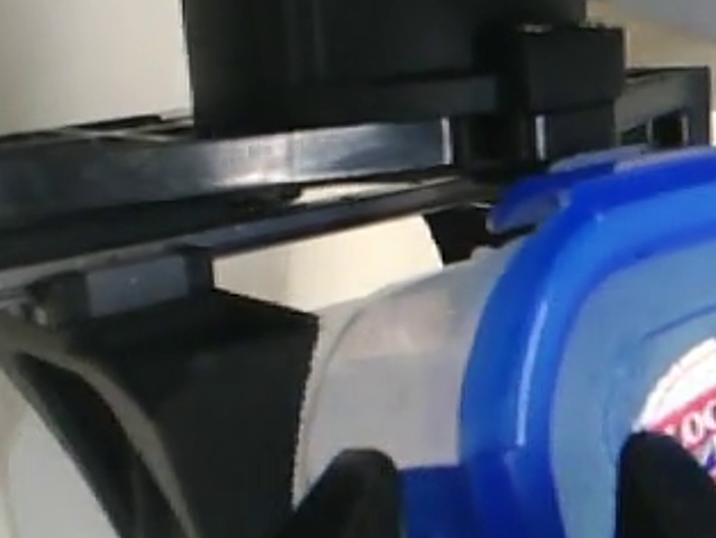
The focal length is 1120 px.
point (267, 92) camera range	142 mm.
relative depth point (181, 101) wrt point (331, 527)	194 mm.
point (639, 217) z-depth	127 mm.
depth reading for point (653, 473)	104 mm.
